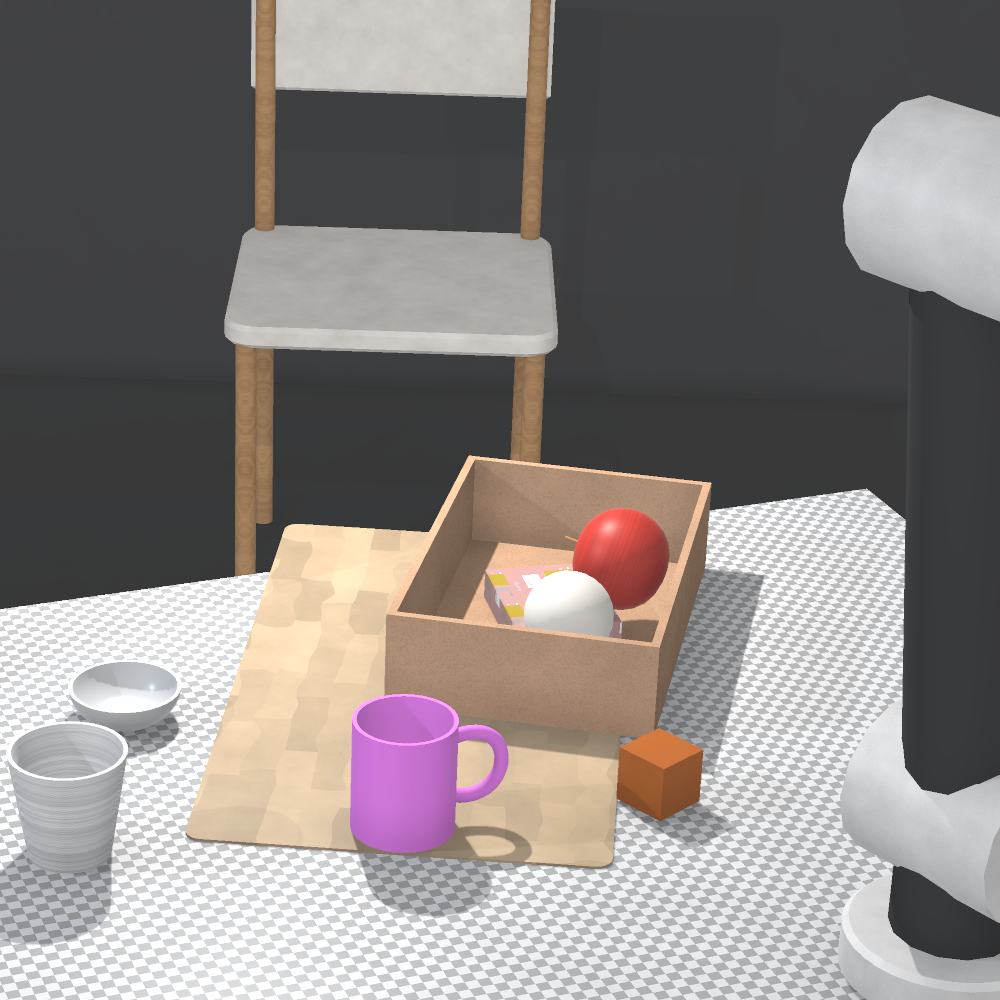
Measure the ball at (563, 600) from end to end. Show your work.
Real span ~ 6.3 cm
Endpoints: (528, 596), (612, 606)
Apparent span = sqrt((612 - 528)**2 + (606 - 596)**2) = 85 px
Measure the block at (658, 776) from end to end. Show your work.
Real span ~ 6.4 cm
Endpoints: (656, 818), (662, 730)
Apparent span = sqrt((662 - 656)**2 + (818 - 730)**2) = 88 px
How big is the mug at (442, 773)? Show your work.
Real span ~ 10.8 cm
Endpoints: (351, 772), (504, 775)
Apparent span = sqrt((504 - 351)**2 + (775 - 772)**2) = 153 px
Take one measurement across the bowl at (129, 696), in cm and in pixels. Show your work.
Real span ~ 7.7 cm
Endpoints: (70, 696), (178, 696)
Apparent span = 178 - 70 = 108 px
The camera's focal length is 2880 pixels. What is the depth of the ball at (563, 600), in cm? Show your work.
Depth = focal length * real span / apparent span = 2880 * 6.3 / 85 = 213.5 cm
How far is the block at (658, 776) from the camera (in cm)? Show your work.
Depth = focal length * real span / apparent span = 2880 * 6.4 / 88 = 209.5 cm
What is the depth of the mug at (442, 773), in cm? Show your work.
Depth = focal length * real span / apparent span = 2880 * 10.8 / 153 = 203.3 cm
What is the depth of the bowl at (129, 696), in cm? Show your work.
Depth = focal length * real span / apparent span = 2880 * 7.7 / 108 = 205.3 cm
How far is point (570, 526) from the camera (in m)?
2.35
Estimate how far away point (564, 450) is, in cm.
458.9
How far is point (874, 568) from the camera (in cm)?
236.6
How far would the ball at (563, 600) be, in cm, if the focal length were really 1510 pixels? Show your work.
Depth = focal length * real span / apparent span = 1510 * 6.3 / 85 = 111.9 cm
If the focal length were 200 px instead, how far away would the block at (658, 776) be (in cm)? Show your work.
Depth = focal length * real span / apparent span = 200 * 6.4 / 88 = 14.5 cm
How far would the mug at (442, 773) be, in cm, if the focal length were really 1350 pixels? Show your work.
Depth = focal length * real span / apparent span = 1350 * 10.8 / 153 = 95.3 cm
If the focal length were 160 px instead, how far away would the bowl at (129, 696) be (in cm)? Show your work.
Depth = focal length * real span / apparent span = 160 * 7.7 / 108 = 11.4 cm
